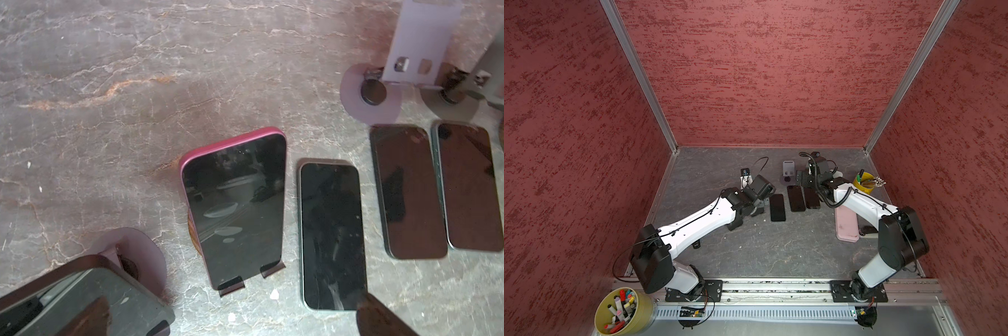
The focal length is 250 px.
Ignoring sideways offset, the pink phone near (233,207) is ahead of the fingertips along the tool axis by 8.3 cm.
